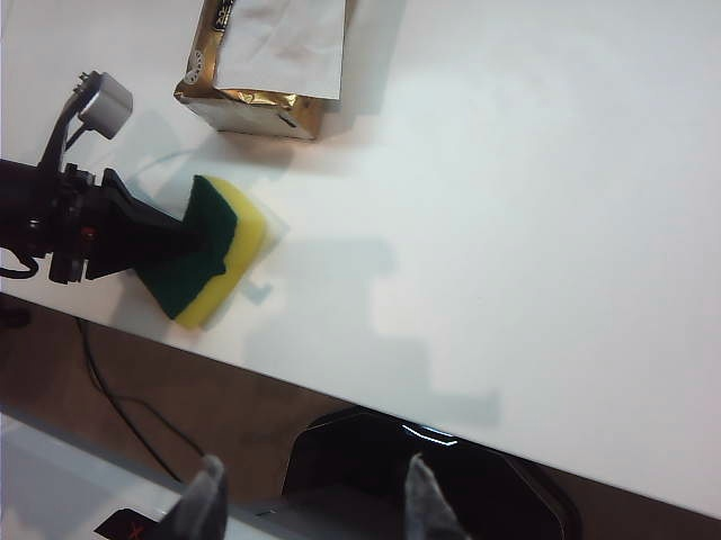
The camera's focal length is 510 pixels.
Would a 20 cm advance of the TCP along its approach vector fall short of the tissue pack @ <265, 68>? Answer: Yes.
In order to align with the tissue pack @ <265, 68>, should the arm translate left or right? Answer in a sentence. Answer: The lateral correction needed for the tissue pack @ <265, 68> is to the left.
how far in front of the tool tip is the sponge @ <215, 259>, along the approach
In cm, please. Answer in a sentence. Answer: In the pointing direction, the distance still to close between the jaws and the sponge @ <215, 259> is 25.9 cm.
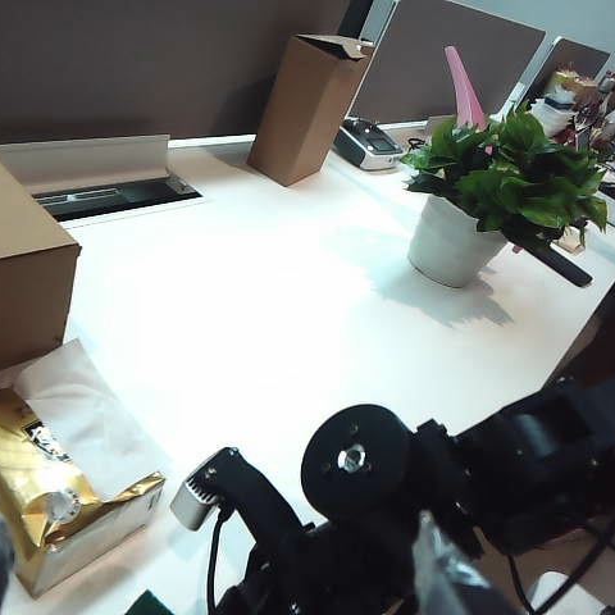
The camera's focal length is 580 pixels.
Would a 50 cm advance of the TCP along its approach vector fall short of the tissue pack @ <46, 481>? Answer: No.
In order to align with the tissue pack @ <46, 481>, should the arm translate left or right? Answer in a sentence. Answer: The lateral correction needed for the tissue pack @ <46, 481> is to the left.
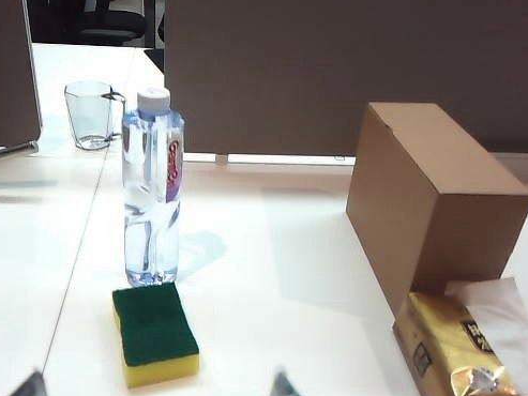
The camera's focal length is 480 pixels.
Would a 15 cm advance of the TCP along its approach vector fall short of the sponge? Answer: Yes.
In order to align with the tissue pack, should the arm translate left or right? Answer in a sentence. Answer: The lateral correction needed for the tissue pack is to the right.
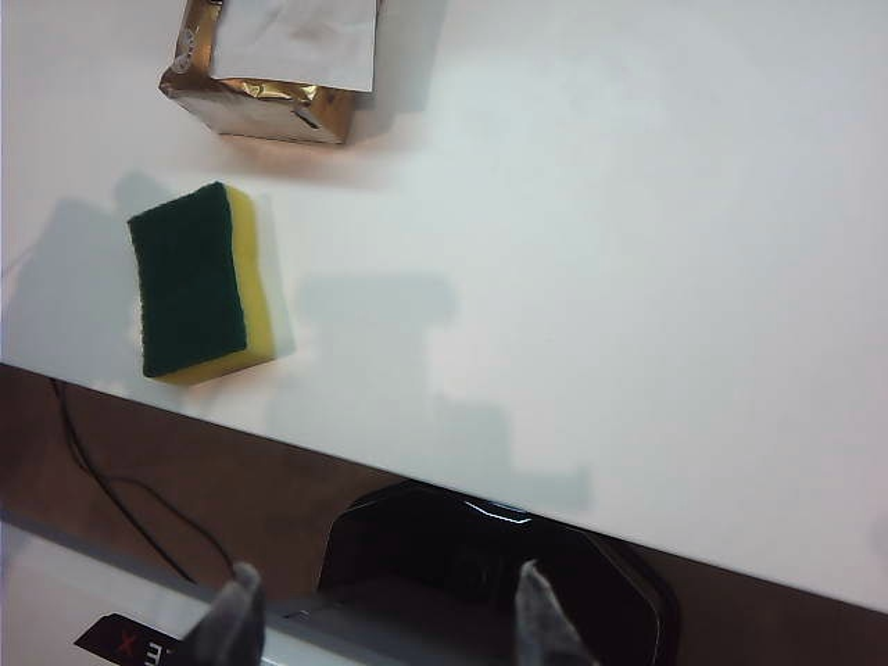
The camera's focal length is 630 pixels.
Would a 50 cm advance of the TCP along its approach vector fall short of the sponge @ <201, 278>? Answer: No.
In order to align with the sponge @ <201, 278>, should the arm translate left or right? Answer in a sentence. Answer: The lateral correction needed for the sponge @ <201, 278> is to the left.
